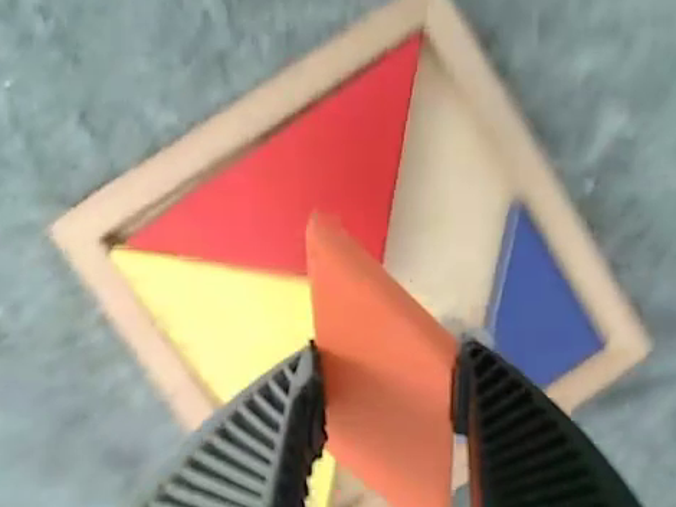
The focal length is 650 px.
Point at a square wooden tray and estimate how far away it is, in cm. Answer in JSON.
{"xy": [448, 211], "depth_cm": 15.7}
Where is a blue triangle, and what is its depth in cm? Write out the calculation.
Location: (531, 304)
Edge pixels: (487, 319), (562, 276)
Size in the image = √((562 - 487)² + (319 - 276)²) = 86 px
True size ≈ 2.2 cm
Depth = focal length × true size / size in the image = 650 × 2.2 / 86 = 16.6 cm
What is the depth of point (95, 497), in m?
0.173
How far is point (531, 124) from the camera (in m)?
0.157
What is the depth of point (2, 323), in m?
0.164
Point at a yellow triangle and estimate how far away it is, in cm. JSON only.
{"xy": [215, 327], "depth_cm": 15.9}
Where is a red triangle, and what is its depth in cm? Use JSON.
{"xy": [297, 182], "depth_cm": 15.3}
